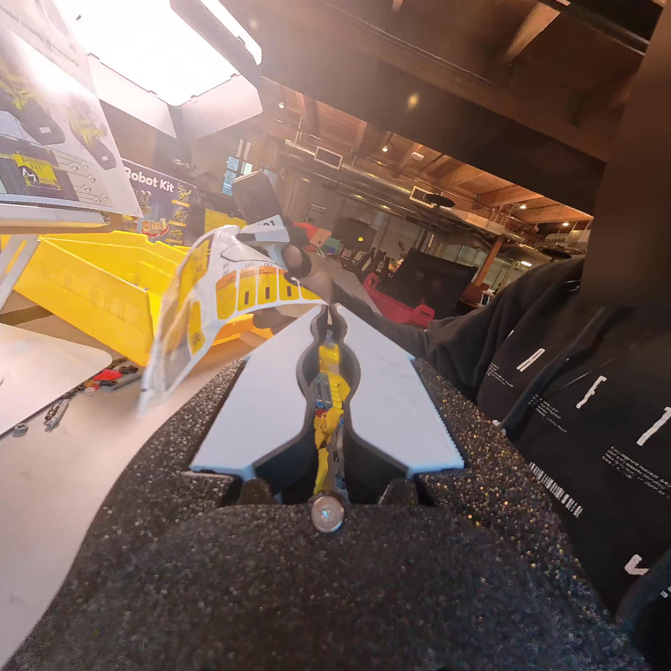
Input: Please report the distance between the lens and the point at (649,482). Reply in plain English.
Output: Around 195 mm.
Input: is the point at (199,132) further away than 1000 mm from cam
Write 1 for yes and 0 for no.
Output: 0
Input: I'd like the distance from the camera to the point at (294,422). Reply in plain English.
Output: 74 mm.
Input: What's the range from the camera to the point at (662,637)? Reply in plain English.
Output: Its depth is about 164 mm.
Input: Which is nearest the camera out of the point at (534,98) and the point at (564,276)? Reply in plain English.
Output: The point at (564,276).
